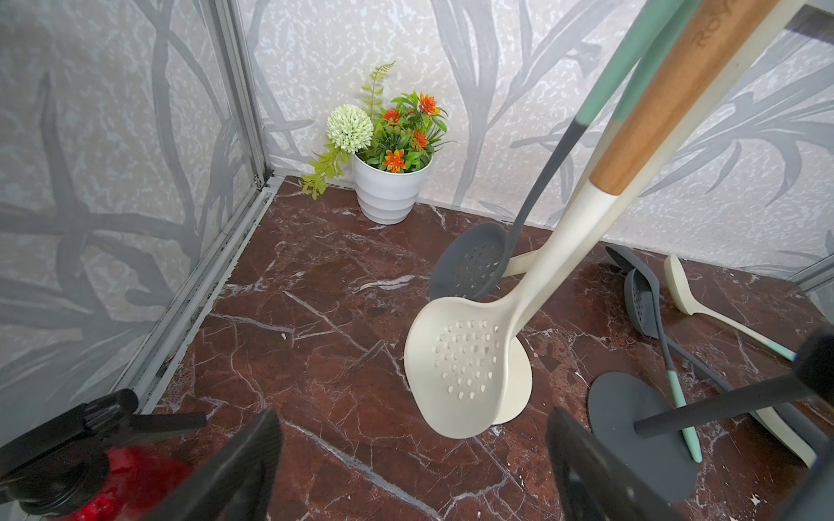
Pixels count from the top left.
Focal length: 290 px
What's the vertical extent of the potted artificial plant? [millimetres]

~190 millimeters

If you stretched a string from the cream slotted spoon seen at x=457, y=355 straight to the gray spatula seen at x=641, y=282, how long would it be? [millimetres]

~386 millimeters

